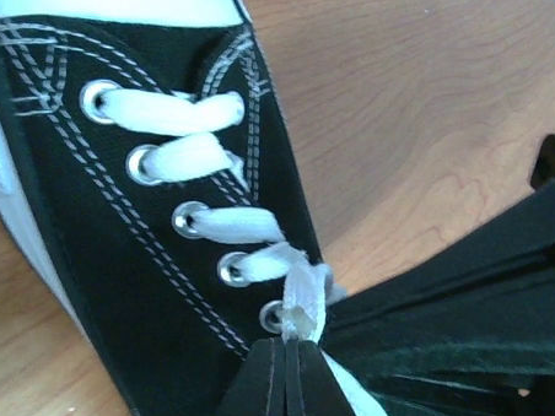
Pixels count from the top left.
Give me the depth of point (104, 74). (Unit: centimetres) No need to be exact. 10 cm
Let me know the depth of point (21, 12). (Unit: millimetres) 98 mm
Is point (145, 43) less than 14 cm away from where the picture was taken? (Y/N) Y
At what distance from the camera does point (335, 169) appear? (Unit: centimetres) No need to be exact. 21 cm
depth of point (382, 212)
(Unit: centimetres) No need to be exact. 23 cm
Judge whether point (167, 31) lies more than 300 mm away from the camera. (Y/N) N
